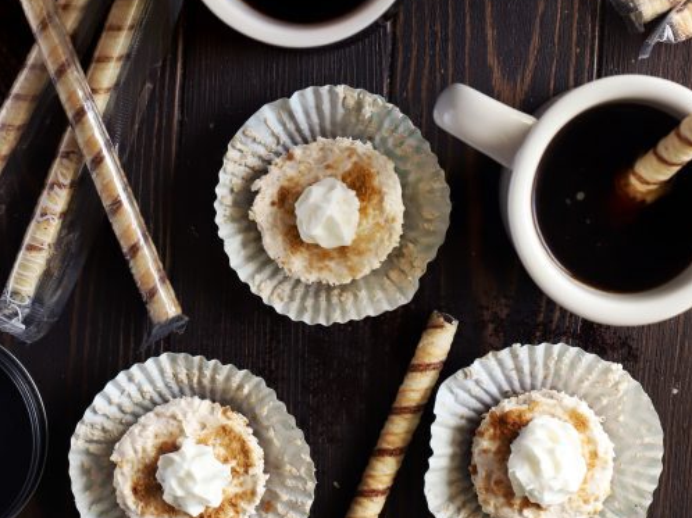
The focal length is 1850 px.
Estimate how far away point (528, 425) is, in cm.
68.5
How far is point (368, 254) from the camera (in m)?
0.690
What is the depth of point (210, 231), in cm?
72.0
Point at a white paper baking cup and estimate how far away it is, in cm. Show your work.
Location: (139, 402)
Opposite edges: (70, 443), (311, 499)
Apparent size = √((311 - 70)² + (499 - 443)²) = 247 px
Physical size ≈ 9.5 cm
Distance from the camera = focal length × physical size / apparent size = 1850 × 9.5 / 247 = 71.2 cm
